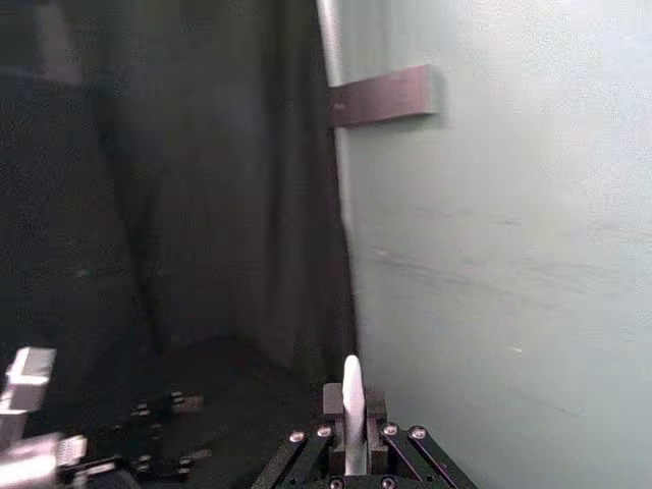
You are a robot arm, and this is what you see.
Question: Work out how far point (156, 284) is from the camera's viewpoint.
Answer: Roughly 891 mm

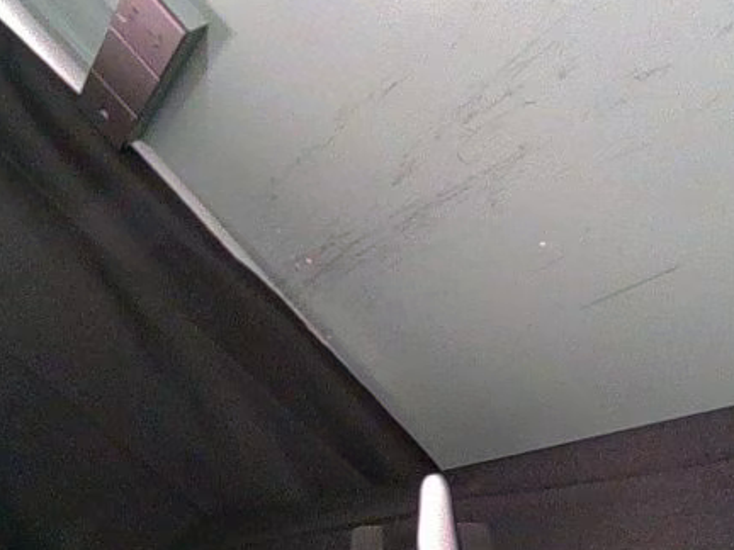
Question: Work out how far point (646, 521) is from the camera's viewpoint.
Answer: Roughly 347 mm

